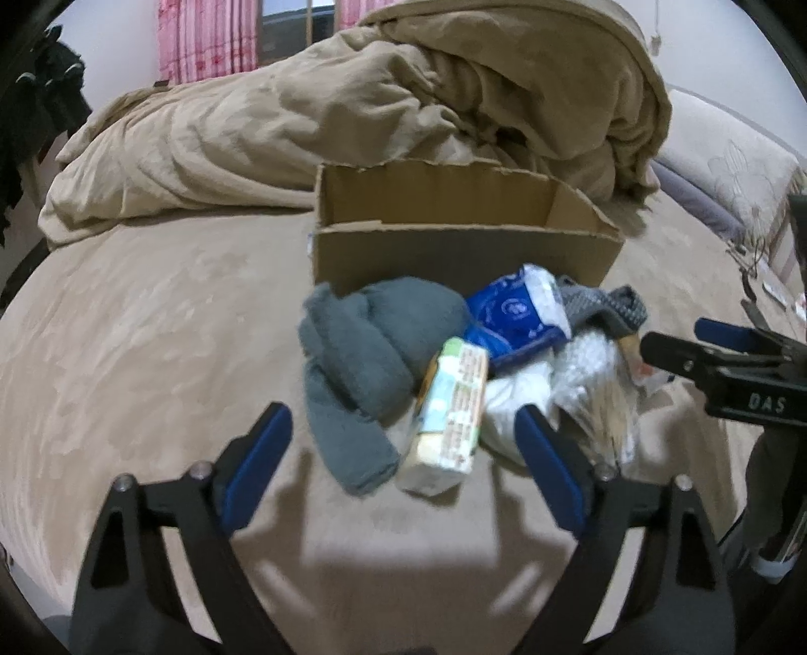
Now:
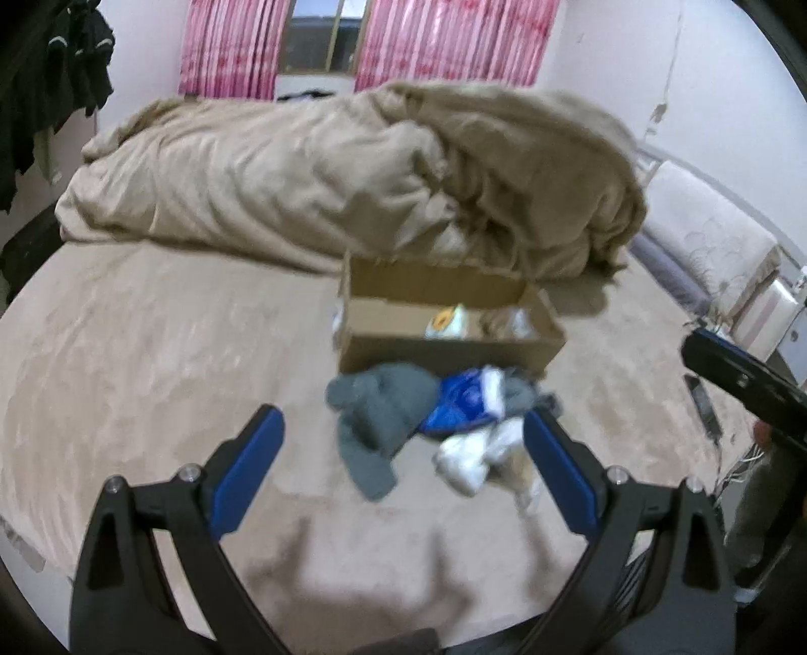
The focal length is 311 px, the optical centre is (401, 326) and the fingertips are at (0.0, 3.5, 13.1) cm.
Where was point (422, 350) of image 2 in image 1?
[434, 255]
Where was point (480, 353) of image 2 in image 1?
[514, 256]
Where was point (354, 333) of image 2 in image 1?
[322, 230]
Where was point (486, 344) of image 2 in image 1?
[522, 235]
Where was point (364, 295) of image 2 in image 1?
[350, 218]
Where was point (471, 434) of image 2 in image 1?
[523, 372]
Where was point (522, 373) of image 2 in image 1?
[576, 283]
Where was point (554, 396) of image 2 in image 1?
[633, 290]
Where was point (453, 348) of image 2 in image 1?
[475, 248]
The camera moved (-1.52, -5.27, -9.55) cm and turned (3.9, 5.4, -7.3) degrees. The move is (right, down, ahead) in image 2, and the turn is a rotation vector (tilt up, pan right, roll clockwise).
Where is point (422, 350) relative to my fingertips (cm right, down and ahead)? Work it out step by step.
Match in image 1: (434, 255)
Lens distortion: small
Without the rotation = (434, 255) rotated by (-3.9, -5.4, 7.3) degrees = (412, 280)
Shift in y = 280 - 350 = -70 px
Pixels from centre = 280 - 326 = -46 px
Depth = (focal length * move down - pixels from centre * move ahead) / shift = (311 * (-5.27) - (-46) * (-9.55)) / (-70) = (-1638.97 - 439.3) / (-70) = -2078.27 / (-70) = 29.7 cm
Right of the camera = (x - centre x) * depth / focal length = (422 - 401) * 29.7 / 311 = 2.0 cm
Down from the camera = (y - centre y) * depth / focal length = (350 - 326) * 29.7 / 311 = 2.3 cm
Offset = (right, down, depth) - fingertips = (2.0, 2.3, 29.7) - (0.0, 3.5, 13.1) = (2.0, -1.2, 16.6) cm
Between the fingers? no
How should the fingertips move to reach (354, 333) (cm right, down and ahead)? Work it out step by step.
Match in image 1: (322, 230)
Lens distortion: small
Without the rotation = (322, 230) rotated by (-3.9, -5.4, 7.3) degrees = (304, 239)
Shift in y = 239 - 333 = -94 px
Pixels from centre = 239 - 326 = -87 px
Depth = (focal length * move down - pixels from centre * move ahead) / shift = (311 * (-5.27) - (-87) * (-9.55)) / (-94) = (-1638.97 - 830.85) / (-94) = -2469.82 / (-94) = 26.3 cm
Right of the camera = (x - centre x) * depth / focal length = (354 - 401) * 26.3 / 311 = -4.0 cm
Down from the camera = (y - centre y) * depth / focal length = (333 - 326) * 26.3 / 311 = 0.6 cm
Offset = (right, down, depth) - fingertips = (-4.0, 0.6, 26.3) - (0.0, 3.5, 13.1) = (-4.0, -2.9, 13.2) cm
Between the fingers? no
